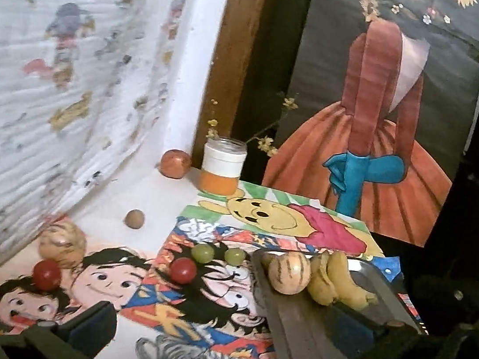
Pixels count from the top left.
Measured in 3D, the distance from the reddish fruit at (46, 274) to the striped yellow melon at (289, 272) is 0.26 meters.
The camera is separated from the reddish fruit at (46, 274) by 0.28 meters.
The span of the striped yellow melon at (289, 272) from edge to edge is 0.05 meters.
